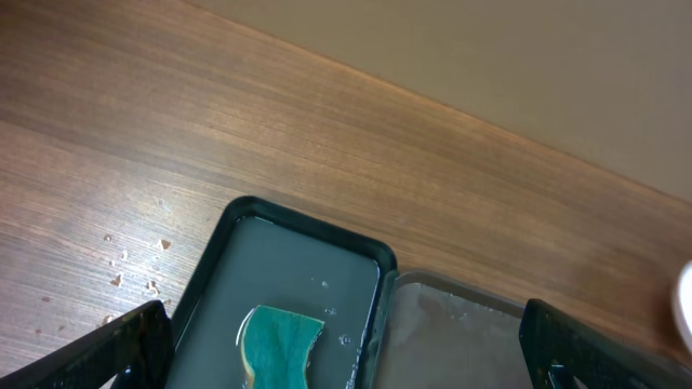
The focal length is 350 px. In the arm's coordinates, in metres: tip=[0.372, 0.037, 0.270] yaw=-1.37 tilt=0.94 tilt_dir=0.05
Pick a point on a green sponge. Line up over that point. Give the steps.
Green sponge: pixel (279, 331)
Spot straight below the gripper: (286, 357)
Error right in the image ≈ -0.009 m
Error up in the image ≈ 0.023 m
Image right, in the arm's axes = (cos(yaw), sin(yaw)) = (cos(-1.37), sin(-1.37)) = (0.199, -0.980)
Image up, in the arm's axes = (-sin(yaw), cos(yaw)) = (0.980, 0.199)
Move = error right × image right + error up × image up = -0.009 × (0.199, -0.980) + 0.023 × (0.980, 0.199) = (0.021, 0.013) m
Target = tip + move = (0.372, 0.037) + (0.021, 0.013) = (0.393, 0.050) m
Distance to move = √(0.021² + 0.013²) = 0.025 m
Lined up already (within 0.02 m)? 0.025 ≥ 0.02, so no
